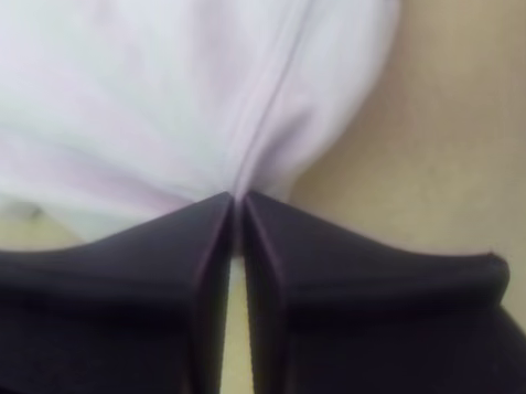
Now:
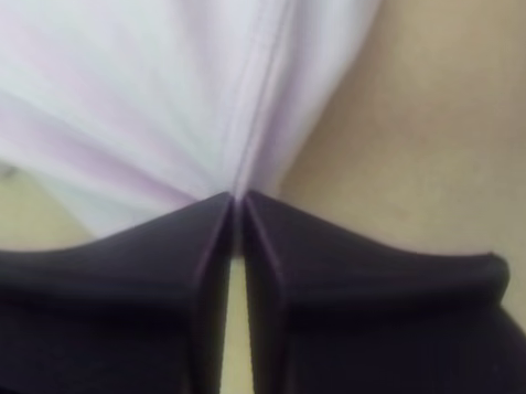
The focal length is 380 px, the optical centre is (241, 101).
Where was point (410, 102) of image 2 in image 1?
[421, 125]
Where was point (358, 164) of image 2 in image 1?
[370, 182]
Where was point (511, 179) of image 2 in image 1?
[510, 197]
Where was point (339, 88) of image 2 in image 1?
[355, 112]
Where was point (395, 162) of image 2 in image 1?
[404, 181]
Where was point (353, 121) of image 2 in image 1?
[367, 143]
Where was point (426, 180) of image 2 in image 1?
[432, 197]
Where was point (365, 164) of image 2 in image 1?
[376, 182]
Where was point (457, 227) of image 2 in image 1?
[458, 241]
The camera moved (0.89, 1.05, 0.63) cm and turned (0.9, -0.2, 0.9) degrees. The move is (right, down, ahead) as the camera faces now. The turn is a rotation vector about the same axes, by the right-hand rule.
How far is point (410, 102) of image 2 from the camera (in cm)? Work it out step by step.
Same point in image 1: (421, 125)
Lens distortion: too large to triangulate
Estimated depth ≈ 13.3 cm
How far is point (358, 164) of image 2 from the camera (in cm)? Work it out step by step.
Same point in image 1: (370, 182)
Lens distortion: too large to triangulate
Estimated depth ≈ 14.3 cm
